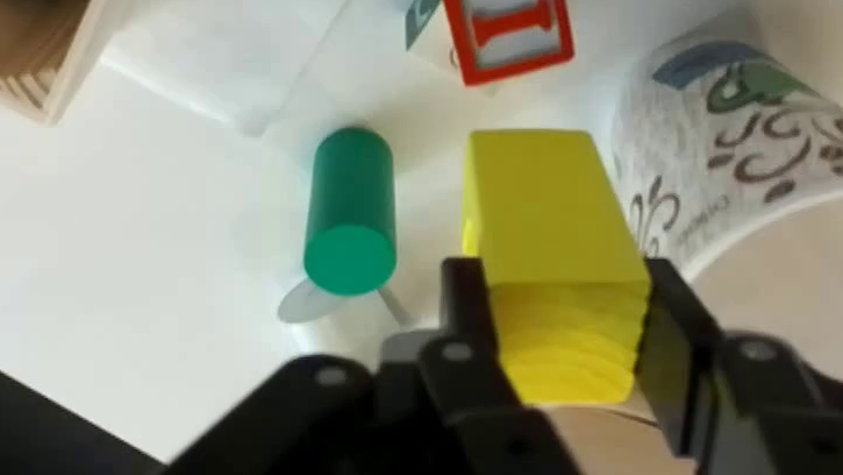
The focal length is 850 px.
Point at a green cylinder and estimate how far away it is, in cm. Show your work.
Pixel: (352, 201)
Opposite edges: (307, 211), (394, 211)
Apparent size = 394 − 307 = 87 px
Actual size ≈ 2.7 cm
Distance from the camera = focal length × actual size / apparent size = 850 × 2.7 / 87 = 26.4 cm
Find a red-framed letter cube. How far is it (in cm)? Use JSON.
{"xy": [507, 21], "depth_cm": 21.3}
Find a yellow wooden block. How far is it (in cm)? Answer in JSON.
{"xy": [537, 201], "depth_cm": 17.4}
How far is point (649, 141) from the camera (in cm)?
25.0
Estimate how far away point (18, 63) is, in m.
0.225
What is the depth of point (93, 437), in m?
0.757
